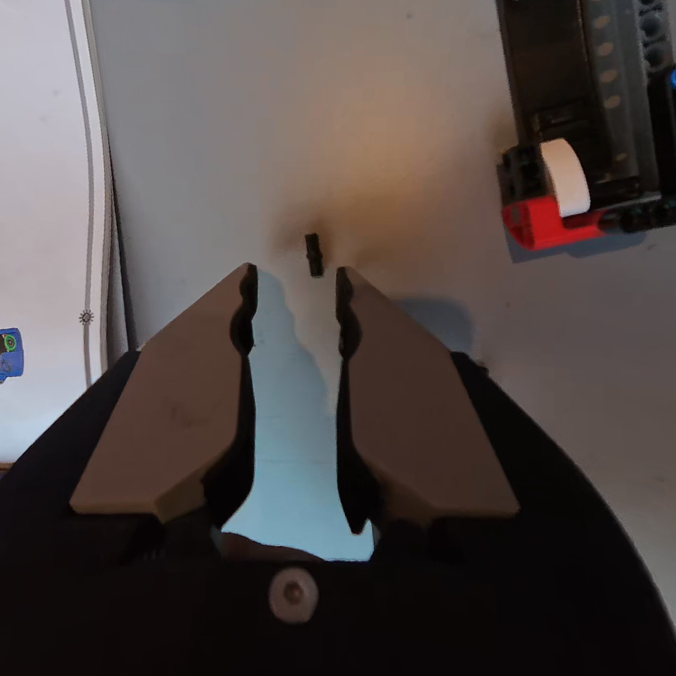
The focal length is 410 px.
Question: What's the camera's distance to the small black pin at [314, 254]?
Answer: about 152 mm

Question: What's the range from the camera to the spot at pixel [136, 39]?
Answer: about 143 mm

Question: Tell me: the spot at pixel [29, 262] or the spot at pixel [111, 540], which is nearer the camera?
Answer: the spot at pixel [111, 540]

Question: What is the Euclidean distance between the spot at pixel [29, 262] and the spot at pixel [106, 204]?
Answer: about 40 mm

